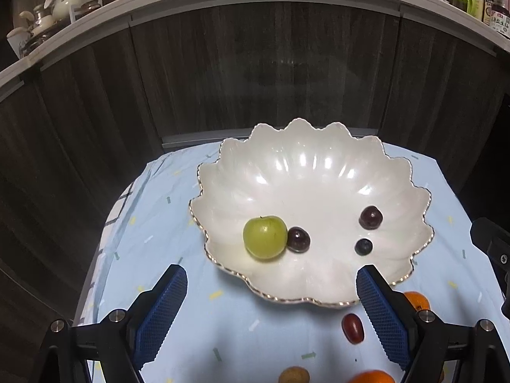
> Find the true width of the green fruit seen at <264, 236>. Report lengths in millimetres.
46 millimetres.
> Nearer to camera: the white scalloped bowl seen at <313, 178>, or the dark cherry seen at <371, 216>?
The dark cherry.
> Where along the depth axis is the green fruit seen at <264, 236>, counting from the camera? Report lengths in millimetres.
240 millimetres.
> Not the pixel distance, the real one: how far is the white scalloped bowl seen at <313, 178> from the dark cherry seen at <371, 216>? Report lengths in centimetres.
11.0 centimetres.
